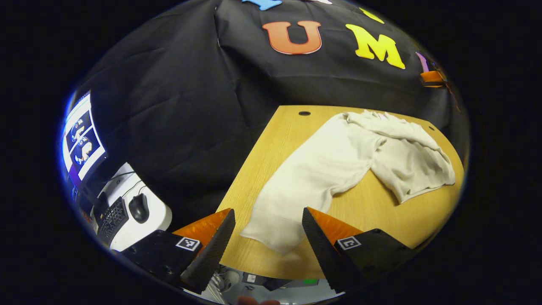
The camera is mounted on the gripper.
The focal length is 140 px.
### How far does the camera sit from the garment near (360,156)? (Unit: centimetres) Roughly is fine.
about 25 centimeters

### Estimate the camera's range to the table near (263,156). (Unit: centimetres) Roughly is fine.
about 31 centimeters

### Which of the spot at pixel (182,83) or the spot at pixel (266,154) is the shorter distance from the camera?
the spot at pixel (266,154)

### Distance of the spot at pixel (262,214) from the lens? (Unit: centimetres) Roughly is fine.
about 18 centimeters

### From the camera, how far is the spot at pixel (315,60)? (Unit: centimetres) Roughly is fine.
about 49 centimeters

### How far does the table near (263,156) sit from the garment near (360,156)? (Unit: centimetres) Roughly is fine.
about 22 centimeters

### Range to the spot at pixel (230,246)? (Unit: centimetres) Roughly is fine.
about 14 centimeters

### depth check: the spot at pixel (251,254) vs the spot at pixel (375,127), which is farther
the spot at pixel (375,127)

